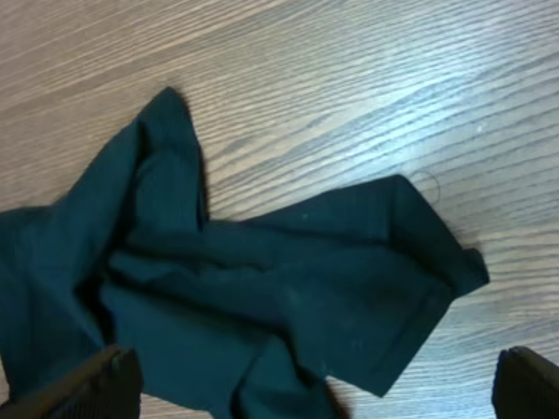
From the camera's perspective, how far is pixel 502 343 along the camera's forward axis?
354mm

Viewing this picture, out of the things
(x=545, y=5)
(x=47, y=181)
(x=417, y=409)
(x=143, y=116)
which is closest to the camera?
(x=545, y=5)

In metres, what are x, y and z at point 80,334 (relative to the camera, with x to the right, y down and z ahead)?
(-0.173, 0.109, 0.435)

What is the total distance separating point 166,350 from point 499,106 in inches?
12.95

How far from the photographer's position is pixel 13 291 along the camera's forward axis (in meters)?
0.465

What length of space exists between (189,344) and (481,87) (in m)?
0.307

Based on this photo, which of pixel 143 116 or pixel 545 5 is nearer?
pixel 545 5

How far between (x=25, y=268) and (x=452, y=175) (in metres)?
0.381

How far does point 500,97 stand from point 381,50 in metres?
0.096

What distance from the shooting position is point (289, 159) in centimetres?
39.3

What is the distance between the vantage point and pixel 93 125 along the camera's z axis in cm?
44.7

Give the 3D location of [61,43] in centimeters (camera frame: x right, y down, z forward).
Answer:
(-20.0, -15.3, 44.9)

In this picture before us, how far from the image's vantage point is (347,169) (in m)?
0.379

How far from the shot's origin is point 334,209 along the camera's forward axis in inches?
15.12

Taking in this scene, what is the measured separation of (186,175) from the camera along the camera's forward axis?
408 mm

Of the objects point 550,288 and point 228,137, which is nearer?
point 550,288

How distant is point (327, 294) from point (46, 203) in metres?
0.282

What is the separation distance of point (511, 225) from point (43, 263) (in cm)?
38.2

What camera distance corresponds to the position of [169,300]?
1.354 feet

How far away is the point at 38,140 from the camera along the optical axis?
46.7 centimetres

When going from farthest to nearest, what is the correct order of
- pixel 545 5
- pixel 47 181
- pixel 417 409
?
pixel 47 181 → pixel 417 409 → pixel 545 5

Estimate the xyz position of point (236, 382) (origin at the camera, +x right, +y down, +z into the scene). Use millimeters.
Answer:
(-35, 145, 406)

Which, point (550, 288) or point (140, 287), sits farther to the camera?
point (140, 287)
